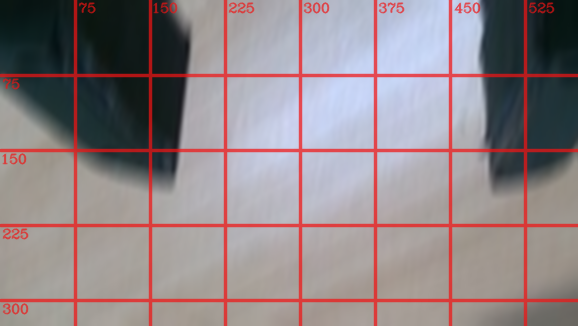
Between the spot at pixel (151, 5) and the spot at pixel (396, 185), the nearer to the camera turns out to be the spot at pixel (151, 5).
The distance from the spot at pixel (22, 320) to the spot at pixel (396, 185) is 0.137 meters.
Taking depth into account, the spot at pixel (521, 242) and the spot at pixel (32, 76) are 0.122 meters apart.
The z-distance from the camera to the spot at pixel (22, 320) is 0.245 meters.
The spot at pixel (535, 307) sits 0.178 meters from the camera.
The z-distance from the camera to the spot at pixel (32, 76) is 0.082 meters.
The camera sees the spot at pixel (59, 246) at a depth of 0.220 meters.
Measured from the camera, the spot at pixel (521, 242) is 0.168 meters away.
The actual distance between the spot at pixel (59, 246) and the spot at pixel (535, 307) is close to 0.132 meters.
